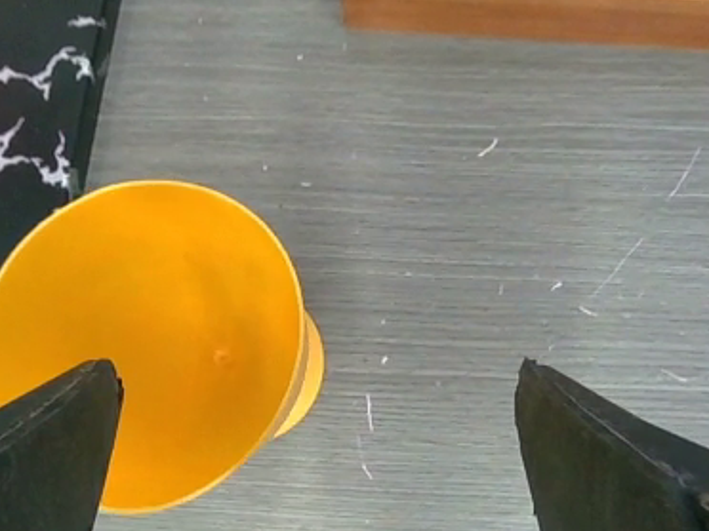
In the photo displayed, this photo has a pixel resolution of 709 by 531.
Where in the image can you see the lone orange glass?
(147, 339)

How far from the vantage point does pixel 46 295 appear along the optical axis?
202 millimetres

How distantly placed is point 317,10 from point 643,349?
0.224 meters

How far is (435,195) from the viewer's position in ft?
1.173

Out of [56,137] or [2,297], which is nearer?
[2,297]

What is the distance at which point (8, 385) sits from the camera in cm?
18.8

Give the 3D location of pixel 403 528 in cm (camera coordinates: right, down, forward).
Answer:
(2.2, 11.8, 33.3)

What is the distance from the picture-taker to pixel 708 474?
0.088 m

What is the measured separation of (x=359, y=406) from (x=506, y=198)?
0.119 metres

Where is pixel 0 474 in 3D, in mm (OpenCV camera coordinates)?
(-46, 27, 94)

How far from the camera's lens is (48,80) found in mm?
349

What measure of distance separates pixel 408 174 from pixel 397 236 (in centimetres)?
3.1

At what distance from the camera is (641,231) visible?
0.353 meters

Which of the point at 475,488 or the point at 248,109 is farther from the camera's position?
the point at 248,109

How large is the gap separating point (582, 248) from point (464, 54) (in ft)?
0.359

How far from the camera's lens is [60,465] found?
0.115 metres

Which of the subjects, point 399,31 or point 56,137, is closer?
point 56,137

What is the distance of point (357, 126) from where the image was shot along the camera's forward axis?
0.363m
